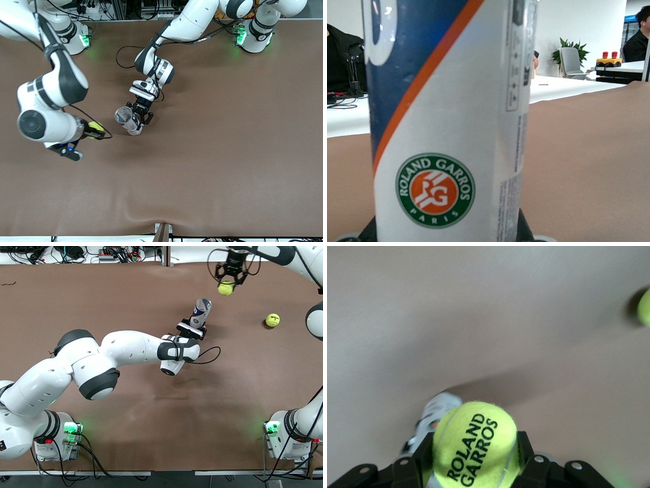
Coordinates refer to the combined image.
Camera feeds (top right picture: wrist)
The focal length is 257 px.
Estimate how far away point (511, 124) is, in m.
0.091
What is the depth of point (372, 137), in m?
0.097
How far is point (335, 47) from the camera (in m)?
1.360
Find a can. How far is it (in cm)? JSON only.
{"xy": [453, 107], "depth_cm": 8.3}
